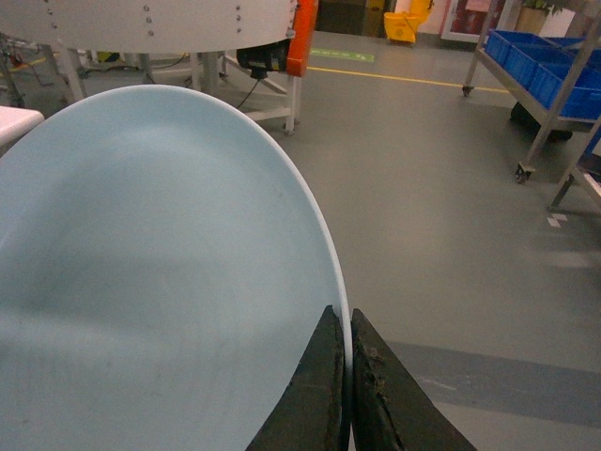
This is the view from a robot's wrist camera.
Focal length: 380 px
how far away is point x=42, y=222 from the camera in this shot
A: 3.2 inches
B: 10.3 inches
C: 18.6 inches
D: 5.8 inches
D: 5.8 inches
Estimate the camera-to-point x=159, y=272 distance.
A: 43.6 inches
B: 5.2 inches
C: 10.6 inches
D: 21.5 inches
B: 5.2 inches
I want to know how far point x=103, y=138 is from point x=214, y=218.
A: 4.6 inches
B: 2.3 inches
B: 2.3 inches
